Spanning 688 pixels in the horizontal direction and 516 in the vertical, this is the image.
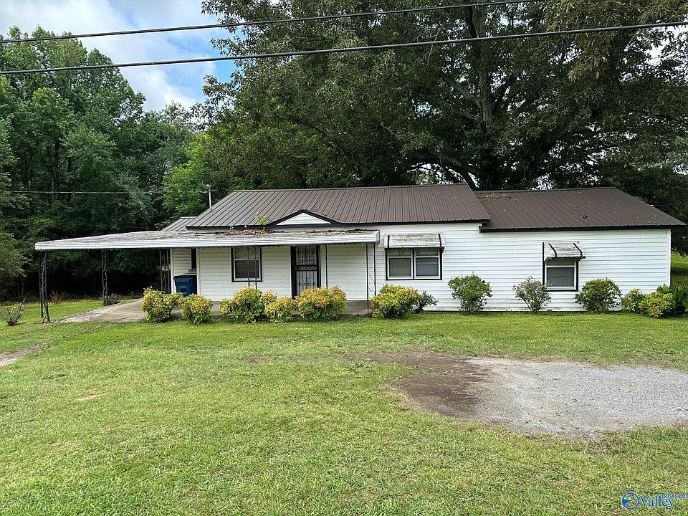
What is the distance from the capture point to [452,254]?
12.8 metres

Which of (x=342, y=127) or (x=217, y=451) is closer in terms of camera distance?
(x=217, y=451)

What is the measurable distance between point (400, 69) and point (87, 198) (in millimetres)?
20546

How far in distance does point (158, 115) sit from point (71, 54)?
6745mm

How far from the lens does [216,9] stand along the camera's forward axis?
1820 cm

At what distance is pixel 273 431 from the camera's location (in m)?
4.13

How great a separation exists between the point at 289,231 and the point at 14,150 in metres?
21.9

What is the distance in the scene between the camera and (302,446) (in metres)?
3.81

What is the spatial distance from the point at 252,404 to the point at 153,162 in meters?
29.8

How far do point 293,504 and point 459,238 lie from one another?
10.9 metres

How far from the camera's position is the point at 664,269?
11.9 m

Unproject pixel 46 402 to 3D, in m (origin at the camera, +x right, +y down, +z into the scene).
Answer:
(-3.68, 1.79, 5.09)

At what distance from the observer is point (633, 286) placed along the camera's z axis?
477 inches

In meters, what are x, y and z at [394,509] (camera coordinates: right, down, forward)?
(0.36, 1.77, 2.90)

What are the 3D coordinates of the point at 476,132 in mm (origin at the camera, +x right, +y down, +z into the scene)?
(6251, -5912, 19406)

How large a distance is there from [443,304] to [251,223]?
697 cm

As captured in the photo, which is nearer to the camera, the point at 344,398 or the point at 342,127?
the point at 344,398

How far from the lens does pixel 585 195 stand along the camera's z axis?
583 inches

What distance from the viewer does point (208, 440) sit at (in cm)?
395

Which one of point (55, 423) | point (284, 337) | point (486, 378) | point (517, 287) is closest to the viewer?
point (55, 423)

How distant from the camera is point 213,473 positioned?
133 inches

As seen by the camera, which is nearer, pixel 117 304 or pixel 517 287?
pixel 517 287

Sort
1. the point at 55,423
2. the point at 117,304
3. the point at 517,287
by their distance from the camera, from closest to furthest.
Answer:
the point at 55,423 < the point at 517,287 < the point at 117,304
